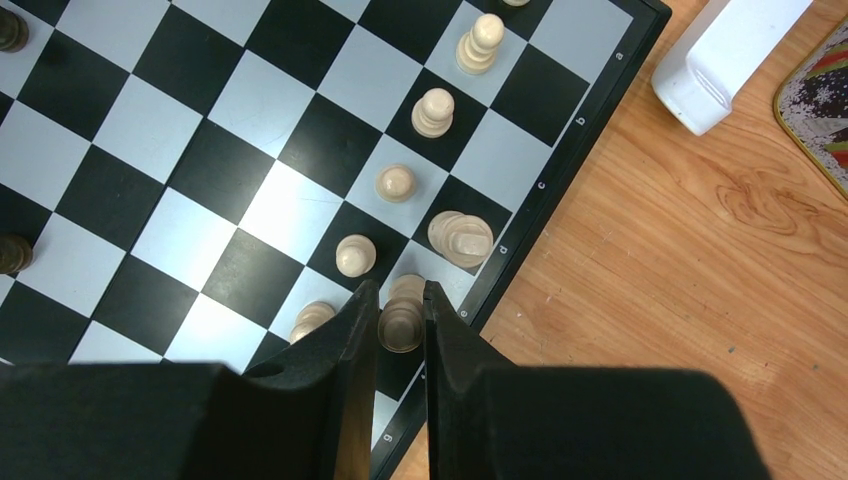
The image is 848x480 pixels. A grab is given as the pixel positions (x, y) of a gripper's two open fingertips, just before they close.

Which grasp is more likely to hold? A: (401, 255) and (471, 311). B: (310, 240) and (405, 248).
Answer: B

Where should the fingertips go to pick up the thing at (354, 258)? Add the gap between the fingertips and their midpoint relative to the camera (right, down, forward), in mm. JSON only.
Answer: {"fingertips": [[317, 228], [395, 278]], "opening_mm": 37, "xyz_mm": [-26, 7, 175]}

